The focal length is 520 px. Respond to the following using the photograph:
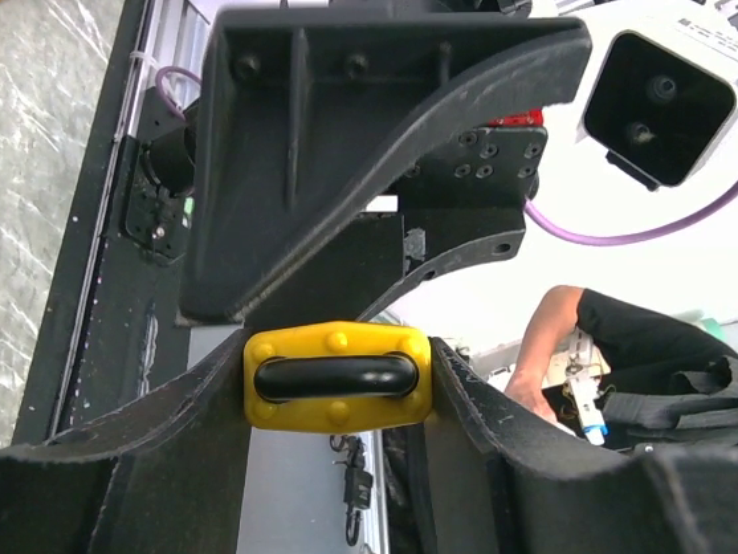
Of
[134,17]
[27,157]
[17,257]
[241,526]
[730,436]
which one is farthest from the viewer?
[730,436]

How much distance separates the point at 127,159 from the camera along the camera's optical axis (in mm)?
534

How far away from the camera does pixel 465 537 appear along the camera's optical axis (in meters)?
0.080

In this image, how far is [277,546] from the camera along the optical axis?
1.925 ft

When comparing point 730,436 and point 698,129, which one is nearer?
point 698,129

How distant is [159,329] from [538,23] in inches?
18.52

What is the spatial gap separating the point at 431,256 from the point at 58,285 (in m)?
0.378

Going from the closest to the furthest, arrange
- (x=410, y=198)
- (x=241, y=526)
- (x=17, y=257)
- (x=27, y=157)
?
(x=410, y=198)
(x=17, y=257)
(x=27, y=157)
(x=241, y=526)

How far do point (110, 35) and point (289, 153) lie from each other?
0.558 m

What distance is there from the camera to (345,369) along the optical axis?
0.114m

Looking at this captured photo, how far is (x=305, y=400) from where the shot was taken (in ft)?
0.384

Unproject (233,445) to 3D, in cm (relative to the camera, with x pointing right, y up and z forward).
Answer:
(-2.8, -3.5, 10.7)

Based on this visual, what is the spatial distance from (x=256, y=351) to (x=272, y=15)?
0.087 m

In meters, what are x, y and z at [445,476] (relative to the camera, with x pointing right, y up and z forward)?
(0.015, -0.039, 0.100)

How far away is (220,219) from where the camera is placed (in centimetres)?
12.3

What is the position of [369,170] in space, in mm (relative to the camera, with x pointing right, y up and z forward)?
(0, 26, 125)

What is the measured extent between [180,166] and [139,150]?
51 mm

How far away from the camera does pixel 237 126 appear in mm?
136

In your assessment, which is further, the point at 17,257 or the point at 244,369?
the point at 17,257

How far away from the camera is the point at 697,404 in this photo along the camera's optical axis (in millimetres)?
923

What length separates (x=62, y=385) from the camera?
41.6 cm
